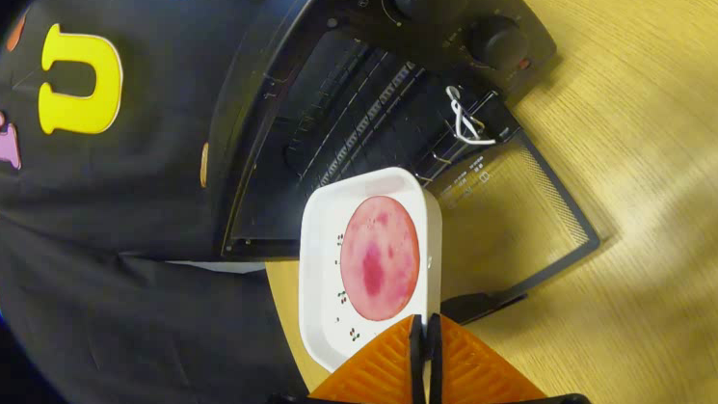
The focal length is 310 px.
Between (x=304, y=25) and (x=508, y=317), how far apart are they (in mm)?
260

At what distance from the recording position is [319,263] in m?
0.242

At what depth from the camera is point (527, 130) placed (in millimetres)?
210

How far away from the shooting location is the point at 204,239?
940 mm

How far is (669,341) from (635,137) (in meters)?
0.157

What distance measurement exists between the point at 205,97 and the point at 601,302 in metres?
0.738

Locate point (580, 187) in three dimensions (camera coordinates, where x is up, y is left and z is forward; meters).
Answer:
(0.010, -0.147, 0.169)

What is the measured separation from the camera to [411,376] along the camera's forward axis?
90mm

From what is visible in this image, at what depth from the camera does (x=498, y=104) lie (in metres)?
0.187

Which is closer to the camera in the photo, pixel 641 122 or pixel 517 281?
pixel 641 122

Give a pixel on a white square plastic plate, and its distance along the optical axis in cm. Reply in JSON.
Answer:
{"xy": [332, 264], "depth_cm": 23.3}

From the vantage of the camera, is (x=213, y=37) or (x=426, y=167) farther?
(x=213, y=37)

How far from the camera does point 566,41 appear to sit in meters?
0.178

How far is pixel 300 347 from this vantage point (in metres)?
0.597

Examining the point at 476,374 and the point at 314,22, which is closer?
the point at 476,374

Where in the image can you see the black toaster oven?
[351, 50]

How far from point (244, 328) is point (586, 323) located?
0.827 m

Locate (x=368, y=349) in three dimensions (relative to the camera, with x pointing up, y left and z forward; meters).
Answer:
(-0.067, 0.000, 0.111)

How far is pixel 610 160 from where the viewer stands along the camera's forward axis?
15.1 centimetres

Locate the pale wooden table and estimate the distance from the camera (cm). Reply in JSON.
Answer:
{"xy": [698, 158], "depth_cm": 9.4}
